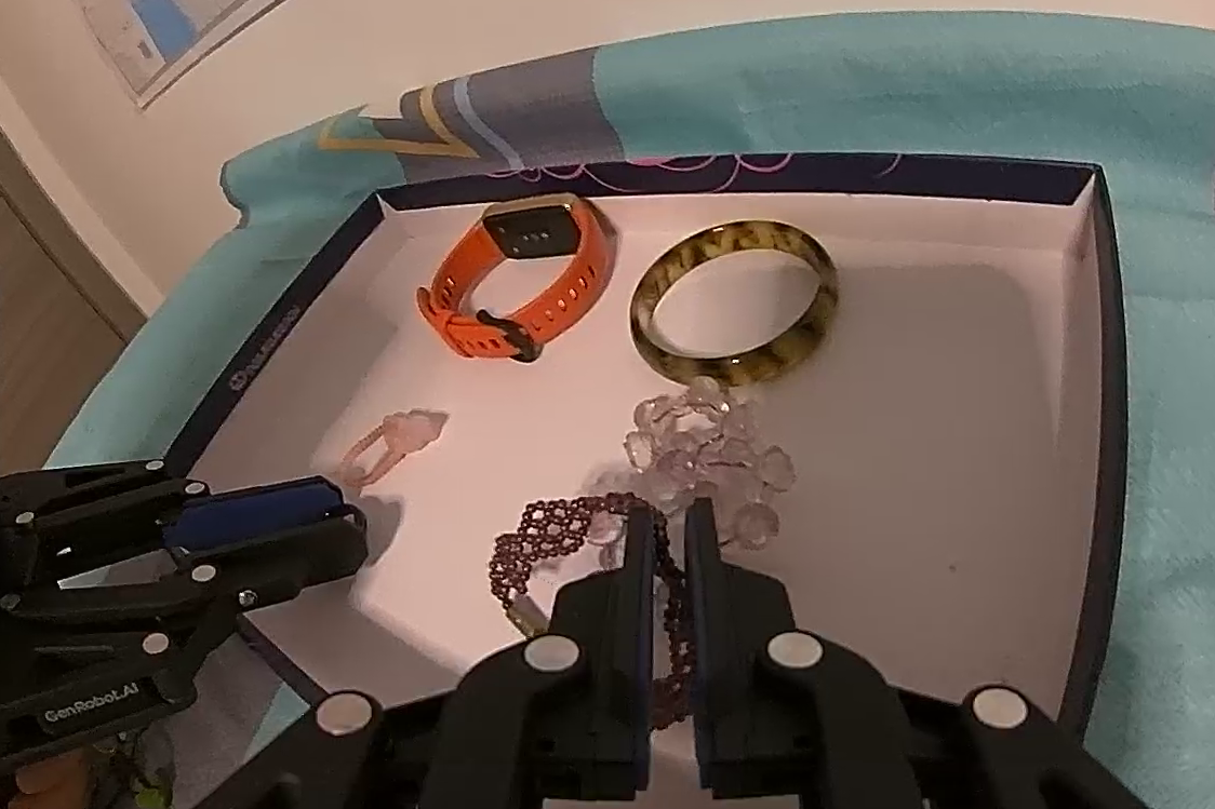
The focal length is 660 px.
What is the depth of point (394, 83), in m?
0.35
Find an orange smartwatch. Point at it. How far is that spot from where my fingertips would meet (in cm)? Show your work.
Where the fingertips would meet: pixel (664, 543), depth ≈ 12.9 cm
Orange smartwatch: pixel (544, 227), depth ≈ 23.5 cm
Forward = object depth − fingertip depth = 23.5 − 12.9 = 10.6 cm
Right of the fingertips ≈ -4.3 cm
Down from the fingertips ≈ -8.5 cm
Distance = √(forward² + right² + down²) = √(10.6² + (-4.3)² + (-8.5)²) = 14.3 cm
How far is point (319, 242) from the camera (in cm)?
36.7
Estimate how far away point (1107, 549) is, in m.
0.09
